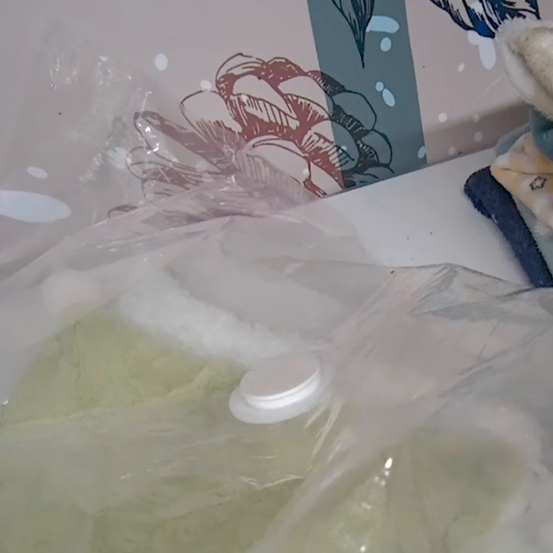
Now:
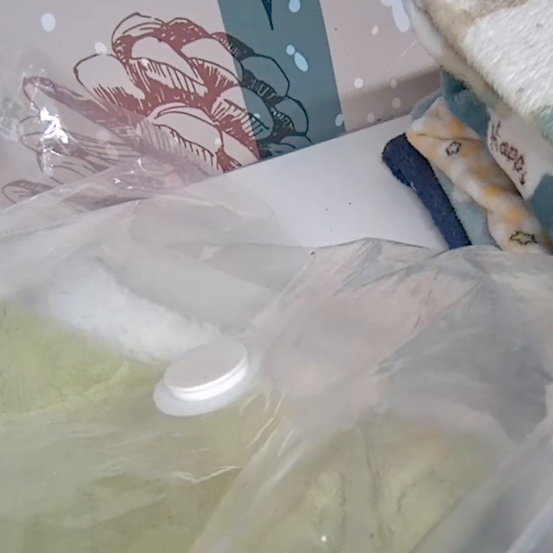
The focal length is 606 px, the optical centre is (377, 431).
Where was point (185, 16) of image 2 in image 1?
[284, 56]
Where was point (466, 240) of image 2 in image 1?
[546, 273]
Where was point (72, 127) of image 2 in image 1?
[174, 157]
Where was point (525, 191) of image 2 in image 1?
out of view
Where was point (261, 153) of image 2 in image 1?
[346, 183]
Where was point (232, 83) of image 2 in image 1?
[322, 118]
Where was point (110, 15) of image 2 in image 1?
[217, 56]
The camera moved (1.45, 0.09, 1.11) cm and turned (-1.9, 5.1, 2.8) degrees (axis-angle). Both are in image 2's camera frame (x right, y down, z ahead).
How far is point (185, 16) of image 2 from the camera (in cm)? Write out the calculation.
Match in image 1: (284, 56)
Lens distortion: small, but non-square pixels can throw off triangulation
Depth by eye ≈ 48.9 cm
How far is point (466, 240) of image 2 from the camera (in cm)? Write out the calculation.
Match in image 1: (546, 273)
Lens distortion: small, but non-square pixels can throw off triangulation
Depth by eye ≈ 43.7 cm
